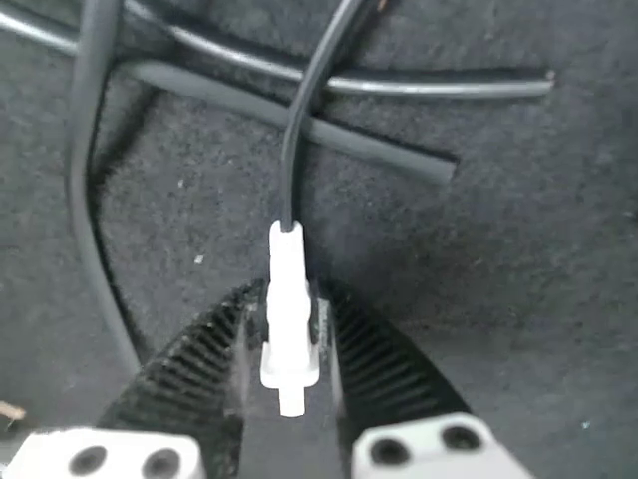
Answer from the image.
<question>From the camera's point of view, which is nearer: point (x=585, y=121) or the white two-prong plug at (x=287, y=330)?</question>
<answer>point (x=585, y=121)</answer>
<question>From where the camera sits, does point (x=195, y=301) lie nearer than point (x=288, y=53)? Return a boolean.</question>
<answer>False</answer>
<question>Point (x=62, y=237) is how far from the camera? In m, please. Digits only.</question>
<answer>0.125</answer>
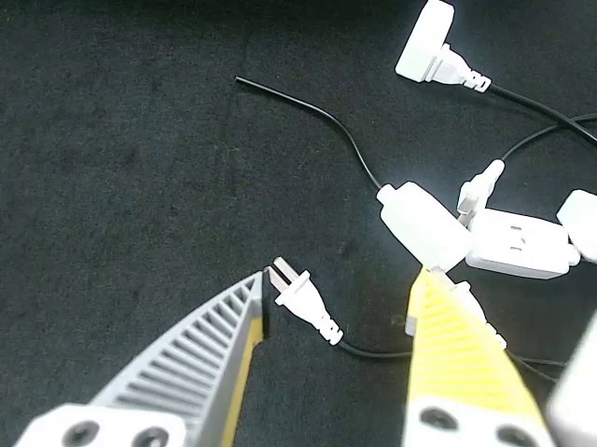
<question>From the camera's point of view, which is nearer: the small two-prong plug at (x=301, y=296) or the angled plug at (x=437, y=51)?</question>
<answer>small two-prong plug</answer>
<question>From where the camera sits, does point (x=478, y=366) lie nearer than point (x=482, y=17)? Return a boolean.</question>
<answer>True</answer>
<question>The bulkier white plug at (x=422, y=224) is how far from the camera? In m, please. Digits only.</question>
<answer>0.226</answer>
